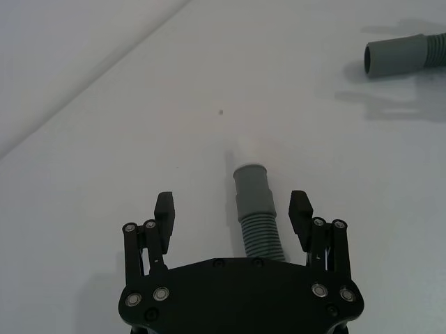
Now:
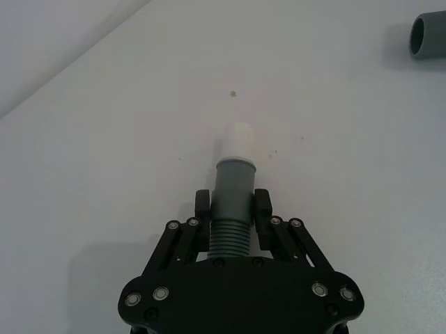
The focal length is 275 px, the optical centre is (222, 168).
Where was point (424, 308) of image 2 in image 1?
[370, 275]
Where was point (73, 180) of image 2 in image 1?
[88, 190]
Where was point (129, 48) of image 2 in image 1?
[133, 77]
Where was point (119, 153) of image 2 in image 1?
[126, 166]
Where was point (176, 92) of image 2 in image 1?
[173, 113]
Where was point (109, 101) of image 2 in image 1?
[116, 122]
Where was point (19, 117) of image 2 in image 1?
[40, 139]
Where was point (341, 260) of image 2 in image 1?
hidden
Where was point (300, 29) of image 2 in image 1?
[275, 56]
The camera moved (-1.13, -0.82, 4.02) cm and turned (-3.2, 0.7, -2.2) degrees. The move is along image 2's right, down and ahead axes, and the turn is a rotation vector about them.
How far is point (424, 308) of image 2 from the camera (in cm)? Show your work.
Match in image 1: (370, 275)
Lens distortion: small
Corrected for the turn = (370, 275) rotated by (3.2, -0.7, 2.2) degrees = (359, 262)
Parallax in x = 359 - 424 = -65 px
Pixels from centre = 359 - 222 = 137 px
Depth = (focal length * move right - pixels from centre * move ahead) / parallax = (275 * (-1.13) - 137 * 4.02) / (-65) = (-310.75 - 550.74) / (-65) = -861.49 / (-65) = 13.3 cm
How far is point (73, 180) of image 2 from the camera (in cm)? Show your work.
Match in image 1: (88, 190)
Lens distortion: small
Corrected for the turn = (88, 190) rotated by (3.2, -0.7, 2.2) degrees = (84, 169)
Parallax in x = 84 - 73 = 11 px
Pixels from centre = 84 - 222 = -138 px
Depth = (focal length * move right - pixels from centre * move ahead) / parallax = (275 * (-1.13) - (-138) * 4.02) / 11 = (-310.75 - (-554.76)) / 11 = 244.01 / 11 = 22.2 cm
